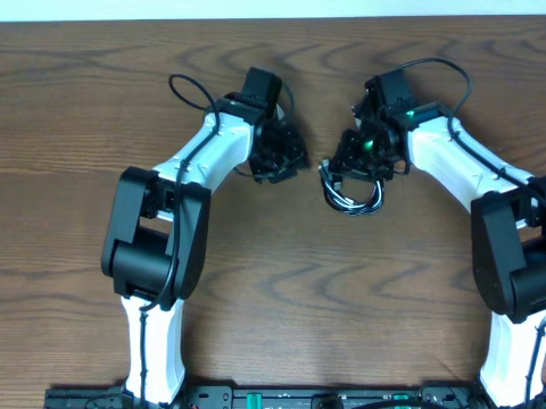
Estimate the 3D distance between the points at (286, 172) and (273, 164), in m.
0.034
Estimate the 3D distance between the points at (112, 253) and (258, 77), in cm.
35.8
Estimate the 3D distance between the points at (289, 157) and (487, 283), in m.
0.401
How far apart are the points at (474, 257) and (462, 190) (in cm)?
7.8
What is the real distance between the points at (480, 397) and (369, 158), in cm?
37.7
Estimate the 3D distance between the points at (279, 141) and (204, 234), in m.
0.315
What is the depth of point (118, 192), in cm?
52.5
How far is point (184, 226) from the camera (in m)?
0.517
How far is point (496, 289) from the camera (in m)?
0.521
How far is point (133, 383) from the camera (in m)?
0.657
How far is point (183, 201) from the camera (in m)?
0.514
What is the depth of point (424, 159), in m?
0.651
